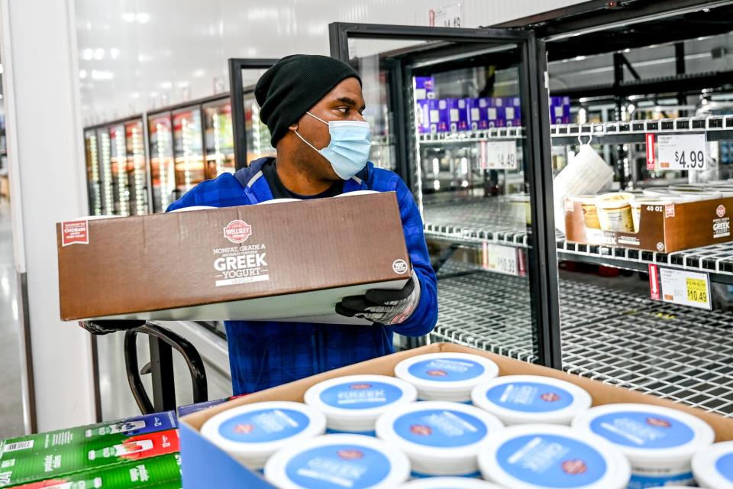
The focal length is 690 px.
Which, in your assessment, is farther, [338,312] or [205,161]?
[205,161]

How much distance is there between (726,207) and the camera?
2.89 m

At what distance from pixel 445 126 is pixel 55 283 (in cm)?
221

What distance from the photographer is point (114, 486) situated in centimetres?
128

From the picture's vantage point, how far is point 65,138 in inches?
137

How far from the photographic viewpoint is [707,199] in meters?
2.79

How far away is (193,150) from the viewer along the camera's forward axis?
6.61m

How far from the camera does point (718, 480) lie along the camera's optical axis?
0.80 m

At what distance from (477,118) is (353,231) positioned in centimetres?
276

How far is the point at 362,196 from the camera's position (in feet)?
4.51

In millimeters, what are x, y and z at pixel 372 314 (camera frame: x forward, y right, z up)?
(1521, 14, -153)

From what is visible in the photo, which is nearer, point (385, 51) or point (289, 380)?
point (289, 380)

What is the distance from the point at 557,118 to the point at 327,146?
2.37 metres

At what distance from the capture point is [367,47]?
384 cm

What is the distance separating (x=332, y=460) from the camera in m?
0.91

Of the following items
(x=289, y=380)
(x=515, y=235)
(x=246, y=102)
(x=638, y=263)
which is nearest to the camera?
(x=289, y=380)

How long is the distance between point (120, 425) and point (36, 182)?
2222mm

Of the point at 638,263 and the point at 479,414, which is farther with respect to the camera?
the point at 638,263

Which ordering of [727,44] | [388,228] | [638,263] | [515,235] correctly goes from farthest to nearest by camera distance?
1. [727,44]
2. [515,235]
3. [638,263]
4. [388,228]

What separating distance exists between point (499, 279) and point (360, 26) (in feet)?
7.73

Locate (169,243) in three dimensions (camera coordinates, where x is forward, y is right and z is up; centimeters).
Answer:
(131, -37, 0)

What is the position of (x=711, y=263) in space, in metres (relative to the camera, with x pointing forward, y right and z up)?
(2.48, 1.23, -0.07)

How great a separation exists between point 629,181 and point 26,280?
13.5 feet
